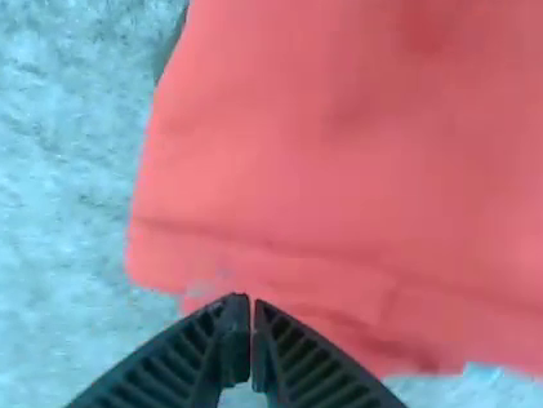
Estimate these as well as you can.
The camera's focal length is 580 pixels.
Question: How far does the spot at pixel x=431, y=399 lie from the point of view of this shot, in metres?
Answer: 0.26 metres

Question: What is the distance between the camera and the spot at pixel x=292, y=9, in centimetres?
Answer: 20 centimetres

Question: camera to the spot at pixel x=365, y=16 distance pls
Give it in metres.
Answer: 0.20 metres

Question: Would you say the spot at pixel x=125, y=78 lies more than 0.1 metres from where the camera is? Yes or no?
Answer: yes

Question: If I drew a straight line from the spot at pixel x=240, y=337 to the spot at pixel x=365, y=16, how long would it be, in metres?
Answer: 0.13 metres

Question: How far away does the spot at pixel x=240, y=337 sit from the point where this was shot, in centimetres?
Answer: 12 centimetres

